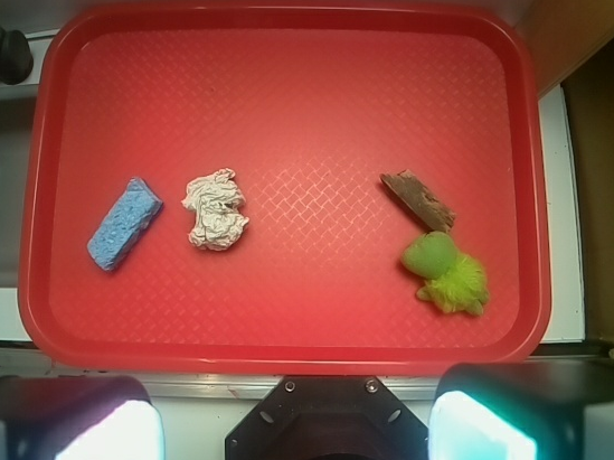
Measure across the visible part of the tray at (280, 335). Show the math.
Physical size ~ 42.4 cm
Edge pixels: (27, 182), (543, 192)
Apparent size = sqrt((543 - 27)**2 + (192 - 182)**2) = 516 px
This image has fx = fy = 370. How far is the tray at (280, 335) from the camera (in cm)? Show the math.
Depth = focal length * physical size / apparent size = 370 * 42.4 / 516 = 30.4 cm
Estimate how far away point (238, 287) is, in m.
0.30
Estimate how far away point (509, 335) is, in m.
0.28
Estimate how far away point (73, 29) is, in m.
0.32
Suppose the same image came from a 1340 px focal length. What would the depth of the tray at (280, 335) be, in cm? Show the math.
Depth = focal length * physical size / apparent size = 1340 * 42.4 / 516 = 110.1 cm
